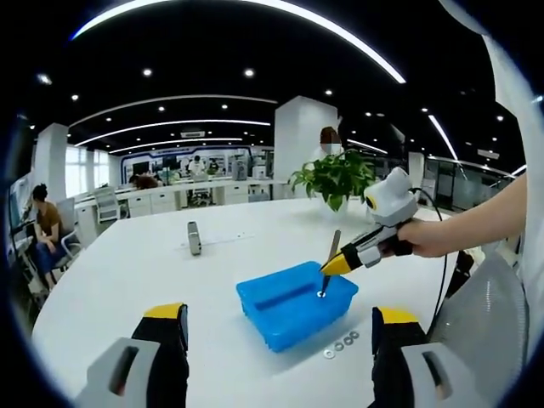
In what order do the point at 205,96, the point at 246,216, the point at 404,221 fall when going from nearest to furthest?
1. the point at 404,221
2. the point at 246,216
3. the point at 205,96

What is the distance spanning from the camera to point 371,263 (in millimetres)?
235

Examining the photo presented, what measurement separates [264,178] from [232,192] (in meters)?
0.97

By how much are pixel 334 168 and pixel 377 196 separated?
498mm

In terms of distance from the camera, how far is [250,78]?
2.37 metres

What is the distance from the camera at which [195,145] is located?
4.72m

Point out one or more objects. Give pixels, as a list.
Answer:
- container (289, 326)

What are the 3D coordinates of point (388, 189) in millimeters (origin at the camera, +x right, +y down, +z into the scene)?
(153, -43, 221)

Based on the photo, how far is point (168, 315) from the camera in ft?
0.25

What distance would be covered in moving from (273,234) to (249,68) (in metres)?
2.88

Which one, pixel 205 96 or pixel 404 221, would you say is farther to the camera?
pixel 205 96

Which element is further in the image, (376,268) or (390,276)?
(376,268)

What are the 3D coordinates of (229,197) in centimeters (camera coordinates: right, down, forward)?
(-79.3, -34.2, 263.5)

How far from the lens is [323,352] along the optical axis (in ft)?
0.63

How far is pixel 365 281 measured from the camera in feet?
1.16

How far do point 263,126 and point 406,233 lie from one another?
5.41 m

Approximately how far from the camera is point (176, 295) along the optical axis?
0.29 m

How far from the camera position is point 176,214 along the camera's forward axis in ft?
2.88
